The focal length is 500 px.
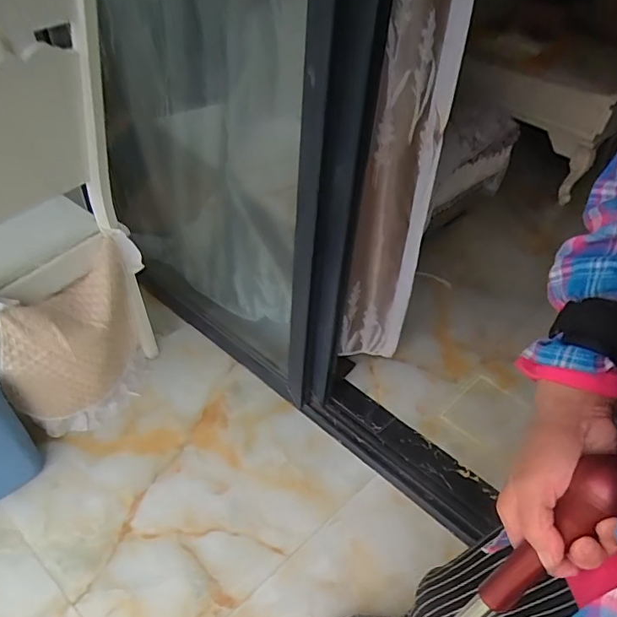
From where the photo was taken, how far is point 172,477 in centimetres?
120.2

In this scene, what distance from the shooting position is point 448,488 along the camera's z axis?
121.0cm

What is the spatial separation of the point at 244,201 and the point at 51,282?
505 millimetres

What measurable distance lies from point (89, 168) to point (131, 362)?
1.668 ft

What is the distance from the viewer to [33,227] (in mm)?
1169

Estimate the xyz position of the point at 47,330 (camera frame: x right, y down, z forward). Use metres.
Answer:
(-0.575, 0.063, 1.117)

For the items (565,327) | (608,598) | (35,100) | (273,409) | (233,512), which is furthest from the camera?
(273,409)

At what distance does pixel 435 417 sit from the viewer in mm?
1375

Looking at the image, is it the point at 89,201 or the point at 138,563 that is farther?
the point at 89,201

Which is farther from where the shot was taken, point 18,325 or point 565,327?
point 18,325

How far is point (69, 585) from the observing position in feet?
3.203

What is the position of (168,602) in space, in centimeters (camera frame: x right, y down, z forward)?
(-30.3, 63.6, 96.3)

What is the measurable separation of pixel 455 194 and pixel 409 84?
2.820 feet

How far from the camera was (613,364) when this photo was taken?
0.329 metres

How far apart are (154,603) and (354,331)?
2.897 feet

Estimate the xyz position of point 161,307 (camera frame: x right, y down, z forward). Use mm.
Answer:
(-459, 20, 1600)

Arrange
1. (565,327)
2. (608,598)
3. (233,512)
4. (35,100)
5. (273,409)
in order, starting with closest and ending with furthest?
(608,598) < (565,327) < (35,100) < (233,512) < (273,409)

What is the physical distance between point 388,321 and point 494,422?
16.23 inches

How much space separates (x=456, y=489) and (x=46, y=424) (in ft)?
3.534

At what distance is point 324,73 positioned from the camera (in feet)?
2.967

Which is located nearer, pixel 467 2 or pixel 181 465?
pixel 467 2

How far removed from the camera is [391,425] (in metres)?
1.350

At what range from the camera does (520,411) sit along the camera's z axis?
4.512ft
